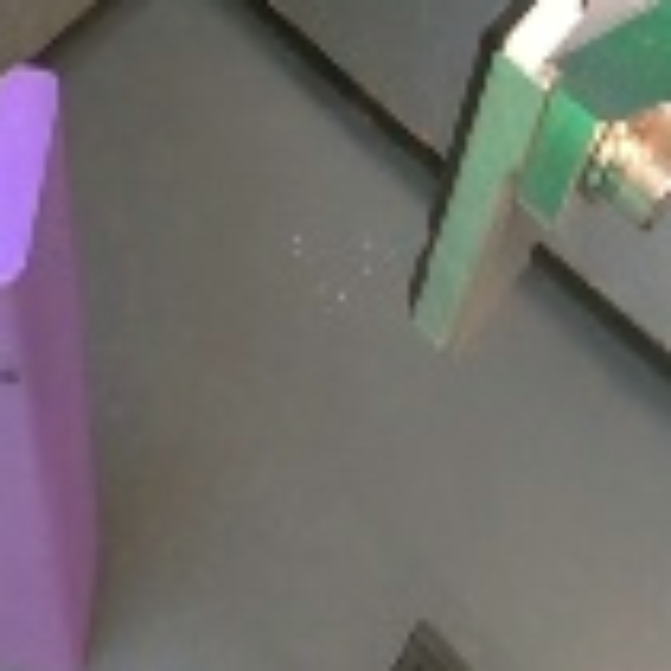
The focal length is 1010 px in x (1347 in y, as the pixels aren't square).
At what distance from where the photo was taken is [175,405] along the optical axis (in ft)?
1.04

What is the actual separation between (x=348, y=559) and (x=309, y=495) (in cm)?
1.8

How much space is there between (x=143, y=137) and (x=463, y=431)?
0.14m

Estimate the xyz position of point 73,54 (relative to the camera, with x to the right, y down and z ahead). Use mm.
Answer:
(-100, -81, 371)

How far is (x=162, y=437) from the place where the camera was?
1.024 ft

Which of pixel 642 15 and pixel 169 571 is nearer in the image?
pixel 642 15

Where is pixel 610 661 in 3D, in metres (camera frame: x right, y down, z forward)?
(0.076, 0.068, 0.305)

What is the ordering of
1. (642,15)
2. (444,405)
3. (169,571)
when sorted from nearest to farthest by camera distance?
(642,15) → (169,571) → (444,405)

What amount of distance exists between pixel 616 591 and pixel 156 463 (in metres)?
0.14

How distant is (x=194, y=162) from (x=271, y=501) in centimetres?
10.2

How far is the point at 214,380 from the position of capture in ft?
1.06

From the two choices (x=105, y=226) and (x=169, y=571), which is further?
(x=105, y=226)

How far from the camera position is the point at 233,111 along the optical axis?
370 millimetres

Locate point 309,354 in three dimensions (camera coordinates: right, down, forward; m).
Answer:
(-0.009, 0.004, 0.332)

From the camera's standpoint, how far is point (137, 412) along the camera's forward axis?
0.31 meters

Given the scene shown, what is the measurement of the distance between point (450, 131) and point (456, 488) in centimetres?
9.6

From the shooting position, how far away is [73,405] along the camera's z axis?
8.52 inches

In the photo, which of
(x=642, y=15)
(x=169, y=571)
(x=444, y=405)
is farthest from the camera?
(x=444, y=405)

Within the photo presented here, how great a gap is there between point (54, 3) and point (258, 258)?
11.1 centimetres

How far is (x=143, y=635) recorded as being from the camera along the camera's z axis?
0.29m

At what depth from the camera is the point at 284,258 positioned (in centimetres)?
34.6

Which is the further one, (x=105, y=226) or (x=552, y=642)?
(x=105, y=226)

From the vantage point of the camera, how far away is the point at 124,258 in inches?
13.24
